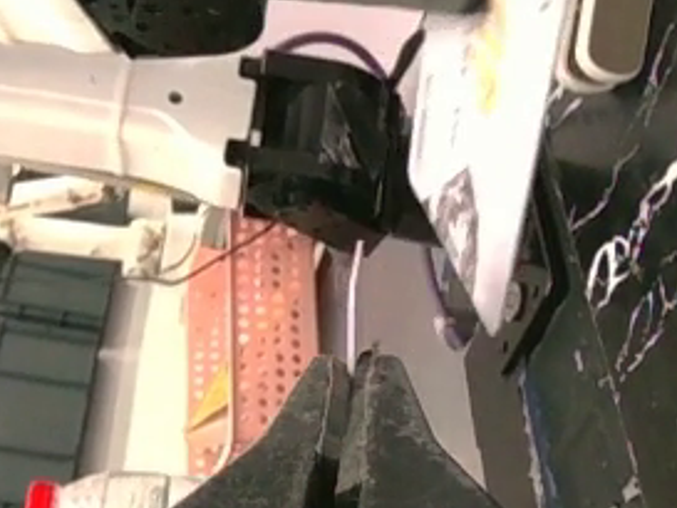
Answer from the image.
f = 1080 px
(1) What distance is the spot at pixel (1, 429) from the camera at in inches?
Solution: 106.1
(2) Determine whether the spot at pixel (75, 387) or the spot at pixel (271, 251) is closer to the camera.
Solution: spot at pixel (271, 251)
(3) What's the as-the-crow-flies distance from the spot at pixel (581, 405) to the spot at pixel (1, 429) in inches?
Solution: 96.8
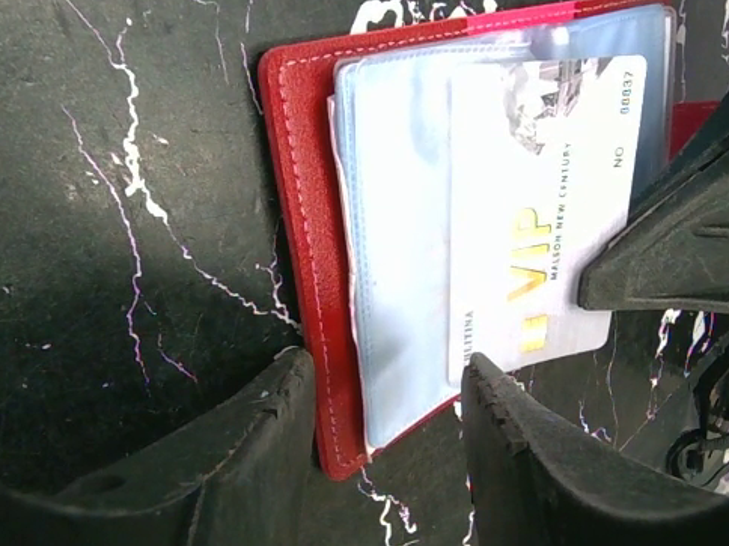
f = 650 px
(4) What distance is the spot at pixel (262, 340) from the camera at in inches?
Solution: 5.6
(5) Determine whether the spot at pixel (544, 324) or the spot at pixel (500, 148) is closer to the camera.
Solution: spot at pixel (500, 148)
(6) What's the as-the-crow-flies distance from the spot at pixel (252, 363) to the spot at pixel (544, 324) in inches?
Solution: 3.5
